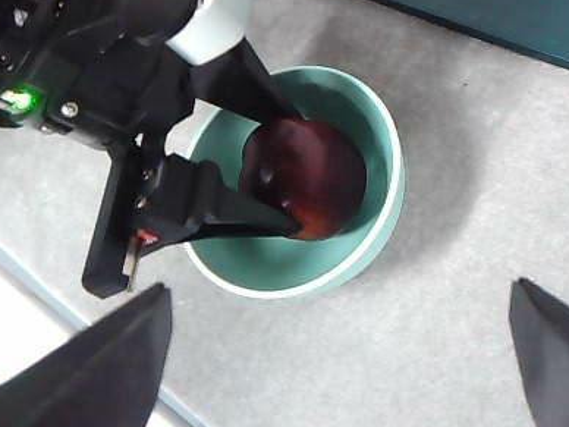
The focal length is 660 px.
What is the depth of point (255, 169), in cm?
30.5
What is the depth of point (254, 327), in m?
0.357
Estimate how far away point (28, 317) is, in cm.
41.5
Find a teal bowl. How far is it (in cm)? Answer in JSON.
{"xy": [264, 269], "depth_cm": 32.9}
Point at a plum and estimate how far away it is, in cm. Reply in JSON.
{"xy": [304, 168], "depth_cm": 29.9}
